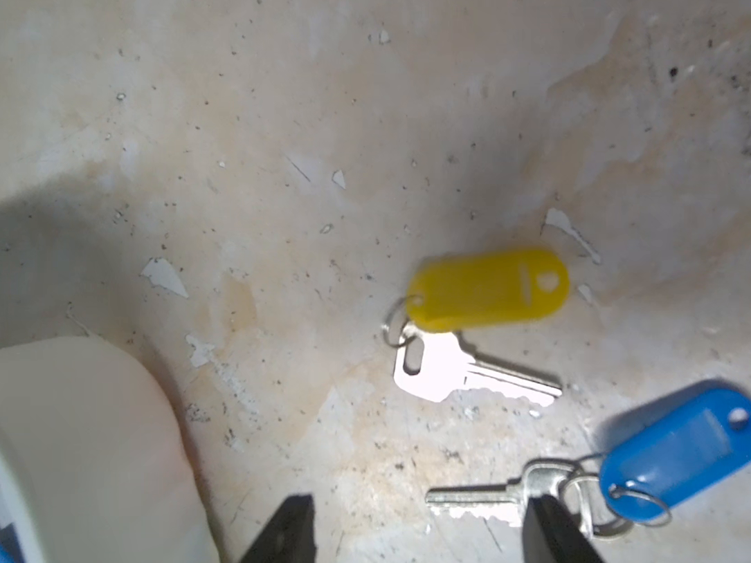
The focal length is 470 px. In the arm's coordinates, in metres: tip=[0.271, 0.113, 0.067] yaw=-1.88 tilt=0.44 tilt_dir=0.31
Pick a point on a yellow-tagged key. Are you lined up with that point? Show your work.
Yellow-tagged key: pixel (498, 288)
Going straight down, the gripper lands at: (449, 404)
Gap right in the image ~ 0.014 m
Gap up in the image ~ 0.037 m
Image right, in the arm's axes = (cos(yaw), sin(yaw)) = (cos(-1.88), sin(-1.88)) = (-0.304, -0.953)
Image up, in the arm's axes = (-sin(yaw), cos(yaw)) = (0.953, -0.304)
Move = gap right * image right + gap up * image up = 0.014 * (-0.304, -0.953) + 0.037 * (0.953, -0.304) = (0.031, -0.025) m
New position = tip + move = (0.271, 0.113) + (0.031, -0.025) = (0.302, 0.088) m
Distance to move = sqrt(0.031**2 + (-0.025)**2) = 0.040 m
Lined up (within 0.02 m)? 0.040 >= 0.02, so no
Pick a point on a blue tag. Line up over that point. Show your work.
Blue tag: pixel (705, 438)
Going straight down, the gripper lands at: (449, 404)
Gap right in the image ~ 0.073 m
Gap up in the image ~ -0.001 m
Image right, in the arm's axes = (cos(yaw), sin(yaw)) = (cos(-1.88), sin(-1.88)) = (-0.304, -0.953)
Image up, in the arm's axes = (-sin(yaw), cos(yaw)) = (0.953, -0.304)
Move = gap right * image right + gap up * image up = 0.073 * (-0.304, -0.953) + (-0.001) * (0.953, -0.304) = (-0.023, -0.069) m
New position = tip + move = (0.271, 0.113) + (-0.023, -0.069) = (0.248, 0.044) m
Distance to move = sqrt((-0.023)**2 + (-0.069)**2) = 0.073 m
Lined up to begin with (within 0.02 m)? 0.073 >= 0.02, so no
